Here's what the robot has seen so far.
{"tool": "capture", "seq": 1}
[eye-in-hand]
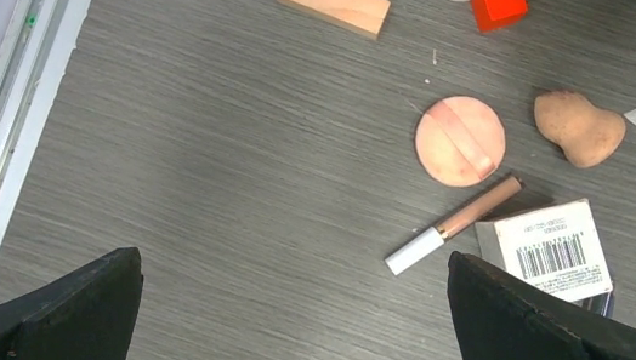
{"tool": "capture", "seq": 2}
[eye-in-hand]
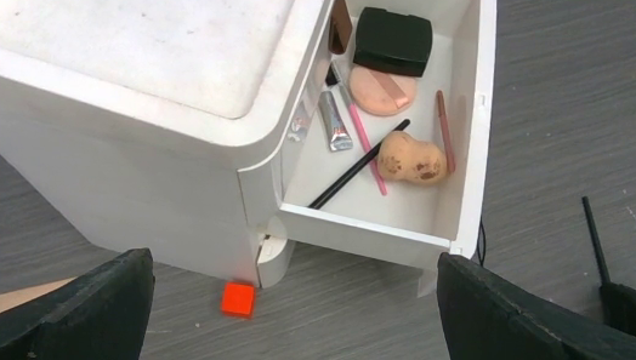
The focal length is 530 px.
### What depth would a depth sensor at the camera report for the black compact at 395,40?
Along the camera's viewing axis, the black compact at 395,40 is 45.6 cm out.

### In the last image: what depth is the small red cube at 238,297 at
From where the picture was taken, the small red cube at 238,297 is about 43.7 cm away.

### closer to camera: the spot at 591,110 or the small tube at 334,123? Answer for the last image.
Of the spot at 591,110 and the small tube at 334,123, nearest the camera position is the small tube at 334,123.

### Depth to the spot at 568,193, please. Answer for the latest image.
Seen from the camera, the spot at 568,193 lies at a depth of 52.5 cm.

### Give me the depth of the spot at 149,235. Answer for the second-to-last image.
Along the camera's viewing axis, the spot at 149,235 is 35.9 cm out.

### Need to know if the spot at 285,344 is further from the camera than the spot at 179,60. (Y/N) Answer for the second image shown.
Y.

